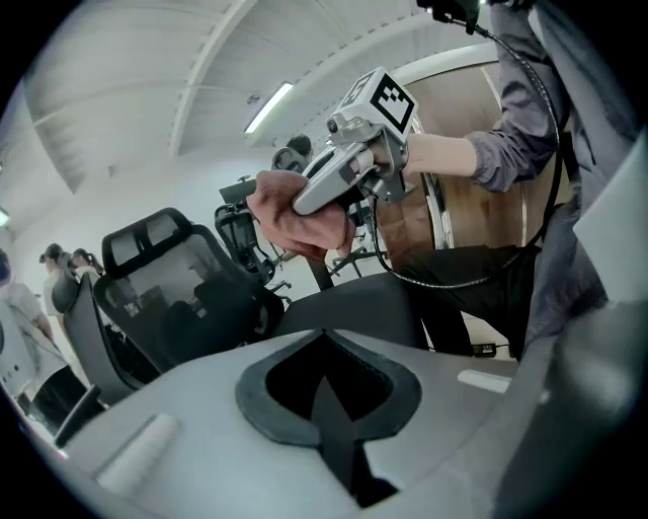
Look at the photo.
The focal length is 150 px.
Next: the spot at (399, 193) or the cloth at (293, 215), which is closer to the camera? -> cloth at (293, 215)
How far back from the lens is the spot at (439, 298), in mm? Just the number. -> 259
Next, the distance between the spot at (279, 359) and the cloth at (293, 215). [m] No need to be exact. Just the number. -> 0.14
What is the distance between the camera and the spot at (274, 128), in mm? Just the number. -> 2955
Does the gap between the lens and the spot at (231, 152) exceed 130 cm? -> Yes.
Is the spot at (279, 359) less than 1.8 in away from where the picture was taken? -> No.
